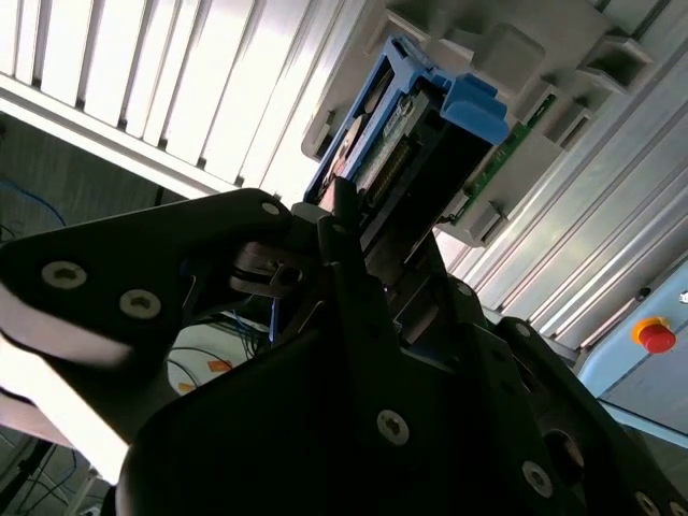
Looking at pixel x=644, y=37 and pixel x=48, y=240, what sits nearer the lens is pixel x=48, y=240.
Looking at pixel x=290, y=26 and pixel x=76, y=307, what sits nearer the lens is pixel x=76, y=307.
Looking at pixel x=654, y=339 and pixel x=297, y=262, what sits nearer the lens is pixel x=297, y=262.
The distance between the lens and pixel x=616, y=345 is 45 centimeters.
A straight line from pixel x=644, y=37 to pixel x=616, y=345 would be 30 centimeters long.
